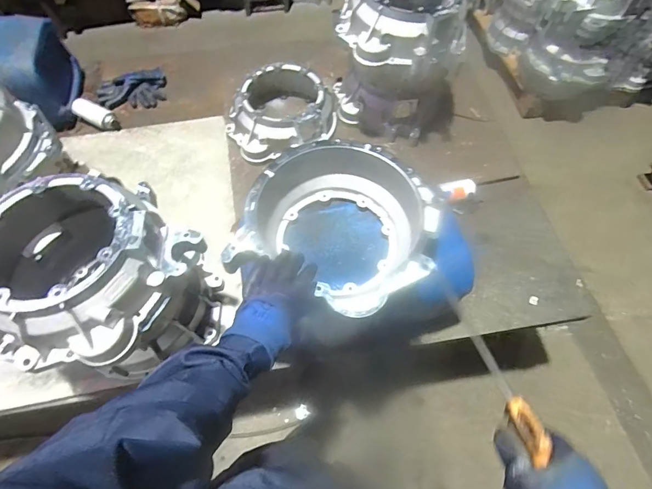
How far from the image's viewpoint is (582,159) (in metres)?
1.819

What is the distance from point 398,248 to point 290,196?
23.7 centimetres

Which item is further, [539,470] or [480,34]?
[480,34]

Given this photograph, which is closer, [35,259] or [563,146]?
[35,259]

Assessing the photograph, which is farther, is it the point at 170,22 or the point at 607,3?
the point at 170,22

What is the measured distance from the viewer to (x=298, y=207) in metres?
0.784

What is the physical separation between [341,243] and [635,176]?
1.627 meters

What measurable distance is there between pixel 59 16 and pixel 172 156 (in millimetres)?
1204

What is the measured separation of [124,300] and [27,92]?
75.4cm

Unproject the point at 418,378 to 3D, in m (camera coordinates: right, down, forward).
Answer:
(0.294, 0.425, 1.221)

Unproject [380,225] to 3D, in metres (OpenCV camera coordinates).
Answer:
(0.112, -0.040, 0.788)

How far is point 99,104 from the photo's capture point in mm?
1193

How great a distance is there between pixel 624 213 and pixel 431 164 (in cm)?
106.7

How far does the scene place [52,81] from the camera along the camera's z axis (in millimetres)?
1104

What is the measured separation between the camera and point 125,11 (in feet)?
6.137

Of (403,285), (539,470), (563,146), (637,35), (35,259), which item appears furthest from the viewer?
(563,146)

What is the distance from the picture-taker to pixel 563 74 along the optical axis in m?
1.553

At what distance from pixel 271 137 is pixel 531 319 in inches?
32.36

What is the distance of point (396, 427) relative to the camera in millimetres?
1210

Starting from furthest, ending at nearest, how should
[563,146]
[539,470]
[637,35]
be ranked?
[563,146]
[637,35]
[539,470]

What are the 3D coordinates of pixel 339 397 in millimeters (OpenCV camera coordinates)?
(45, 498, 1257)

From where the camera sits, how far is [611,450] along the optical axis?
49.07 inches

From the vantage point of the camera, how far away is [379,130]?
118.2 cm
